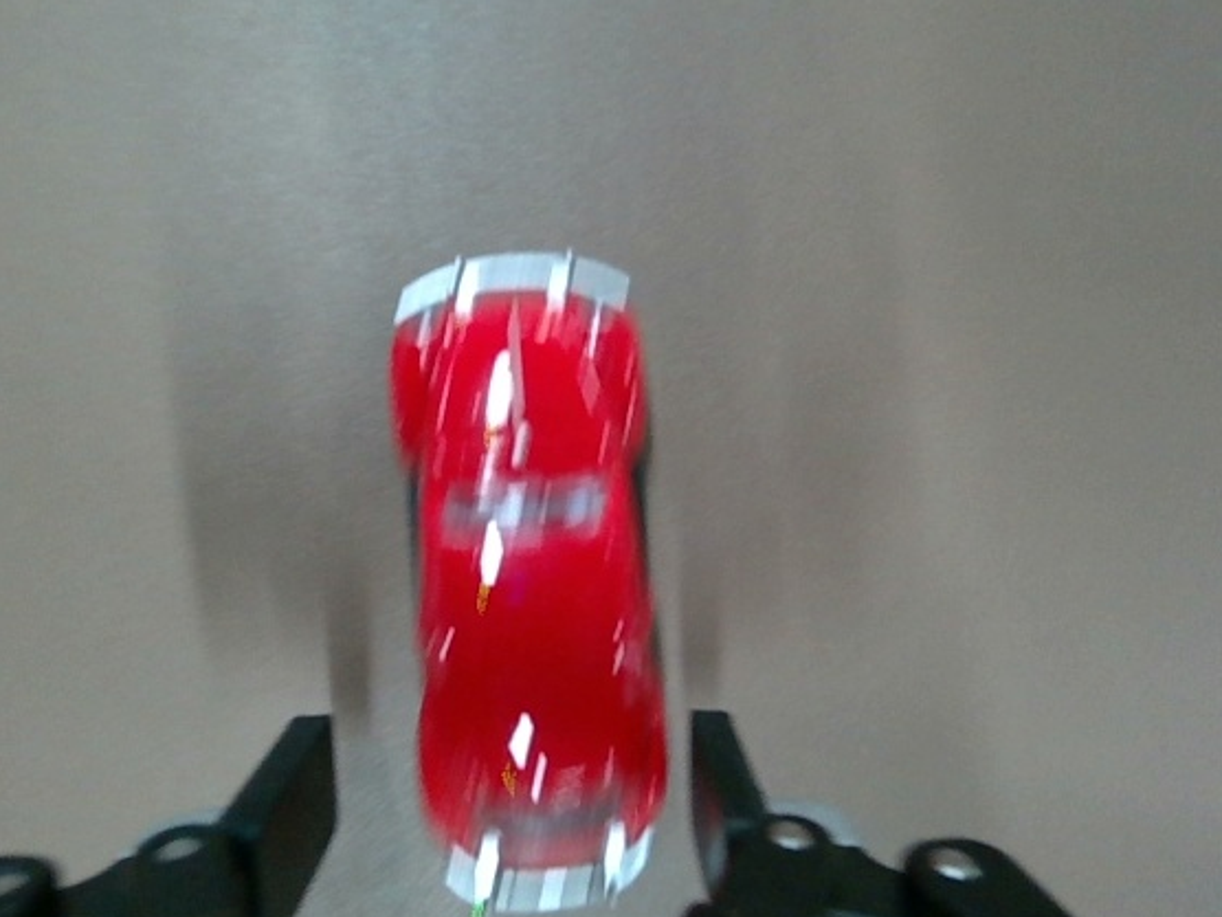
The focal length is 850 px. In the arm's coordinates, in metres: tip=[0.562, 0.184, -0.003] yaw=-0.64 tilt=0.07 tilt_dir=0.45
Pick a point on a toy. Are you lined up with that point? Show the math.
Toy: at (513, 363)
Going straight down, the gripper lands at: (513, 749)
Gap right in the image ≈ 0.002 m
Gap up in the image ≈ 0.073 m
Image right, in the arm's axes = (cos(yaw), sin(yaw)) = (cos(-0.64), sin(-0.64)) = (0.802, -0.597)
Image up, in the arm's axes = (-sin(yaw), cos(yaw)) = (0.597, 0.802)
Move = gap right × image right + gap up × image up = 0.002 × (0.802, -0.597) + 0.073 × (0.597, 0.802) = (0.045, 0.057) m
New position = tip + move = (0.562, 0.184) + (0.045, 0.057) = (0.607, 0.241) m
Distance to move = √(0.045² + 0.057²) = 0.073 m
Lined up (within 0.02 m)? 0.073 ≥ 0.02, so no
